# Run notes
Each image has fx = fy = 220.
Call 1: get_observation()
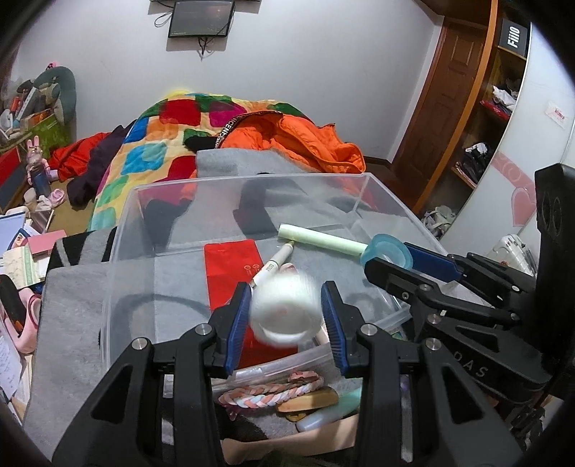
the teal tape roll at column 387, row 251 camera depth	15.9 centimeters.
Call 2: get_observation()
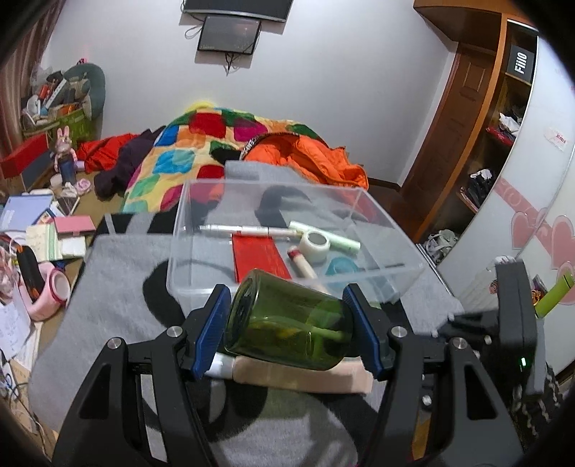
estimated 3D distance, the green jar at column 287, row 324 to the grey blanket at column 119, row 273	22.2 centimeters.
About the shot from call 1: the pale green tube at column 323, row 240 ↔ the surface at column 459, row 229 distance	131.2 centimeters.
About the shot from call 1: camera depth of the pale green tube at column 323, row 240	23.4 centimeters.
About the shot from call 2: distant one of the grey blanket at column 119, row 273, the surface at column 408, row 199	The surface at column 408, row 199.
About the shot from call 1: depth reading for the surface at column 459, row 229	106.2 centimeters.
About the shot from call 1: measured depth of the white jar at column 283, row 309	9.7 centimeters.
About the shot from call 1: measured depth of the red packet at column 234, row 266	19.6 centimeters.
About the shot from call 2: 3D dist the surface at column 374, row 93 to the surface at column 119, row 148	199.3 centimeters.
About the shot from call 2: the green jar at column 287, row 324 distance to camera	8.7 centimeters.
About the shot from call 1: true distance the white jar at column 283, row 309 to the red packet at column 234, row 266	10.9 centimeters.
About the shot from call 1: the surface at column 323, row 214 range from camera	26.0 centimeters.
